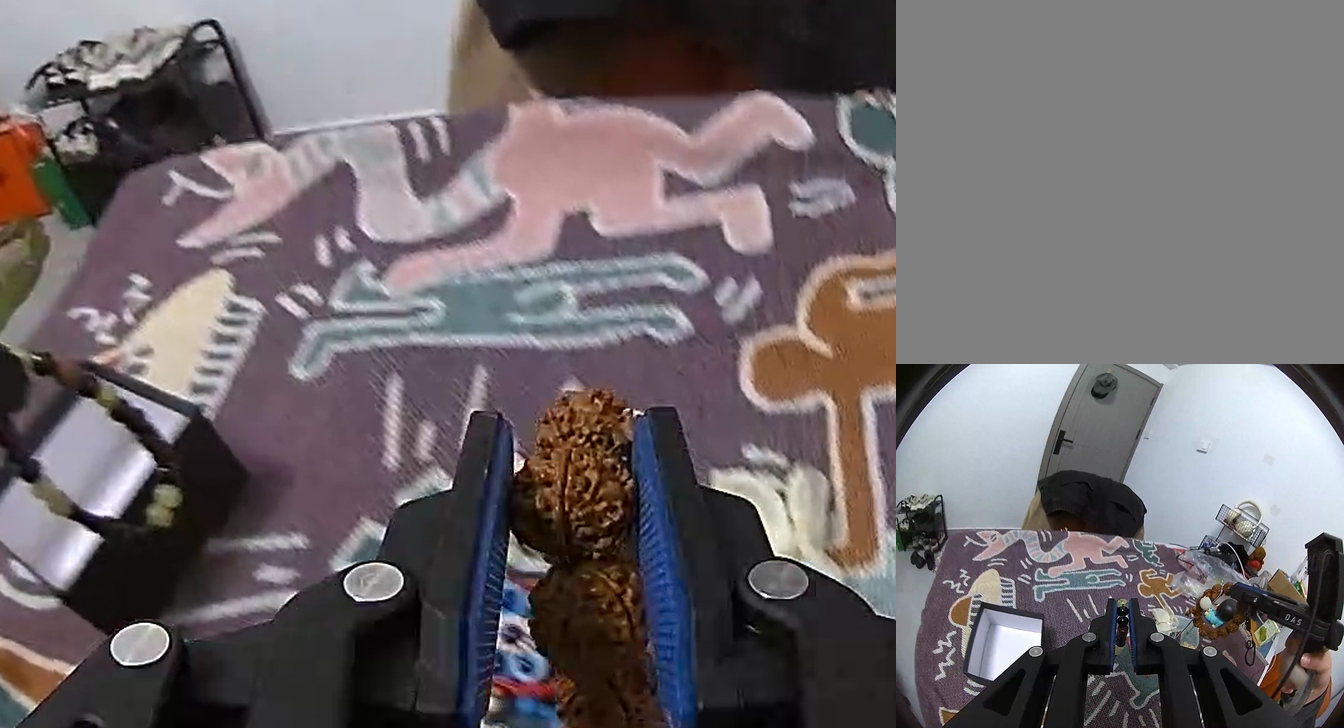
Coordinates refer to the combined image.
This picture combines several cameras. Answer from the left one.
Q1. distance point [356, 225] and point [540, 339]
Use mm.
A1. 181

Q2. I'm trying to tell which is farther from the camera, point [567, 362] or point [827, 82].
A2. point [827, 82]

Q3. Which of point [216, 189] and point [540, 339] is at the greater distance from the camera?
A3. point [216, 189]

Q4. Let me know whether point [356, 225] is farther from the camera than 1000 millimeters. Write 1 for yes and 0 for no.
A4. 0

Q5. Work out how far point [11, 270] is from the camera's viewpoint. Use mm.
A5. 2183

